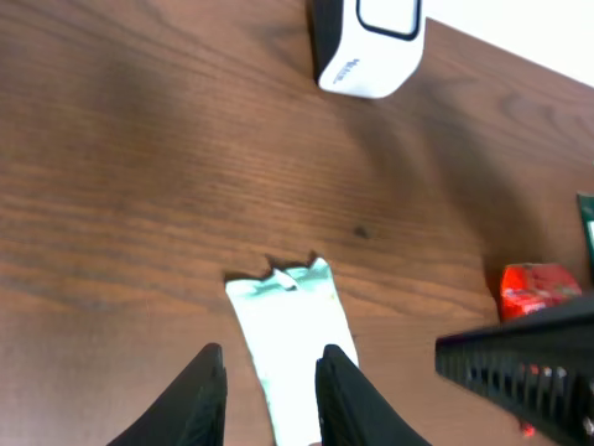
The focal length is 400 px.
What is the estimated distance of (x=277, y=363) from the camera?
0.995 ft

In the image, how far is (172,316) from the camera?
0.898 ft

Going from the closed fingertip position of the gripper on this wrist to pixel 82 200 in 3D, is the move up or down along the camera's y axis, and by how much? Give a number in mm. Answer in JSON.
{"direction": "up", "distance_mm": 49}

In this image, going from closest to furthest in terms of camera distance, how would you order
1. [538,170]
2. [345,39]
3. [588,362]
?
[588,362] < [345,39] < [538,170]

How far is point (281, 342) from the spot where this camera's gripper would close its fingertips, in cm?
22.1

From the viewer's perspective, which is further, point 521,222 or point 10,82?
point 521,222

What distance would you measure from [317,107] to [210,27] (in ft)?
0.384

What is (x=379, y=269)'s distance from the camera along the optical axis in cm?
37.1

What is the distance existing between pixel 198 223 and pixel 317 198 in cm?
11.0

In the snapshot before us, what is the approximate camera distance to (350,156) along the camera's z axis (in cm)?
38.6

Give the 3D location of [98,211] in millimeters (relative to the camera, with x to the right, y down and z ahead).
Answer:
(-136, -8, 265)

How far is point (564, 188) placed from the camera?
1.817 feet

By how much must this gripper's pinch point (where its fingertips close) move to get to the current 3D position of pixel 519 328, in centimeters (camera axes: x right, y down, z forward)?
(10.3, 1.2, 8.5)

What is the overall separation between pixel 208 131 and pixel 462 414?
1.116ft

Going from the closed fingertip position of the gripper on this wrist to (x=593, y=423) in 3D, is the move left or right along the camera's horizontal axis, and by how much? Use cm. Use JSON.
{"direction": "right", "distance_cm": 12.7}

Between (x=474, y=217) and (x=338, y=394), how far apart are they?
0.425 m

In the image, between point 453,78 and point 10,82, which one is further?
point 453,78

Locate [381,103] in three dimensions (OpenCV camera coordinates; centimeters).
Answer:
(8.7, -12.4, 42.3)

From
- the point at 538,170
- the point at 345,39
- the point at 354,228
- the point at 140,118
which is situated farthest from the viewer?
the point at 538,170

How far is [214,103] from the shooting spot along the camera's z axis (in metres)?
0.327

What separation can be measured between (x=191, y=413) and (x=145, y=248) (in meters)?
0.228

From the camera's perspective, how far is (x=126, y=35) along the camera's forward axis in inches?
11.92

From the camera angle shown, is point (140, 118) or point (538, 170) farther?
point (538, 170)

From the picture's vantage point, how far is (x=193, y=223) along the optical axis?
296mm

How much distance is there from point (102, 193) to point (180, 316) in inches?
3.97

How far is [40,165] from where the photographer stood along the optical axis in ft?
0.831

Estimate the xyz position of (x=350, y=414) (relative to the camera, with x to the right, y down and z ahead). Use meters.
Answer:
(0.008, 0.030, 0.064)
